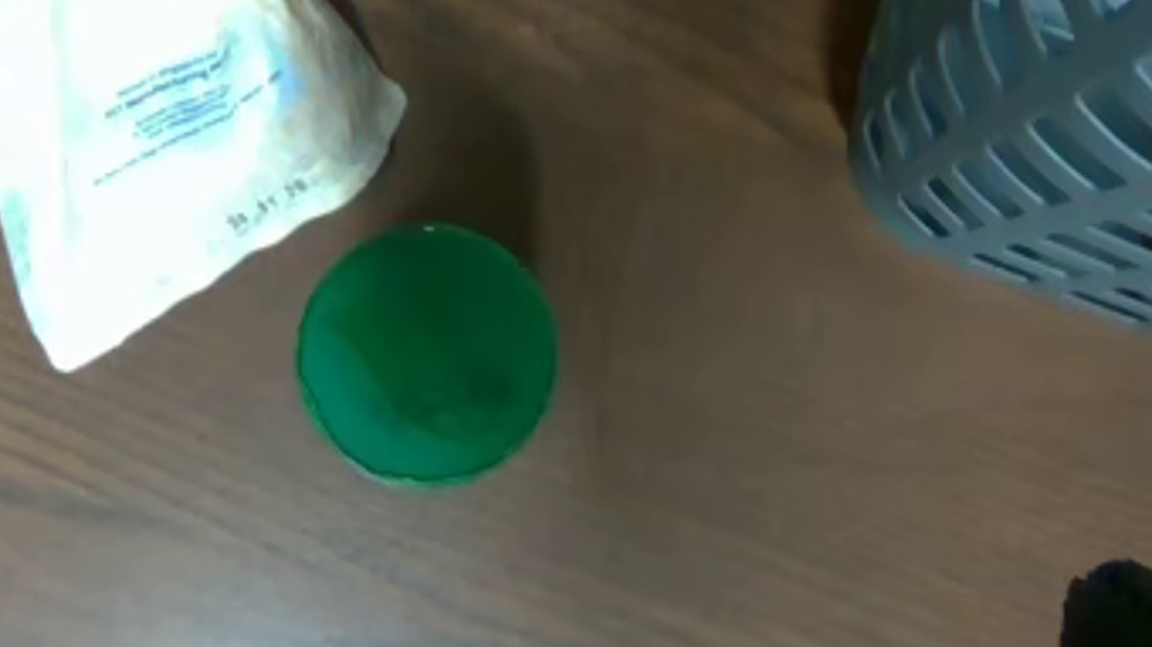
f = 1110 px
Jaw opening for the green plastic lid at <425, 360>? [cm] Round it. Just the number.
6
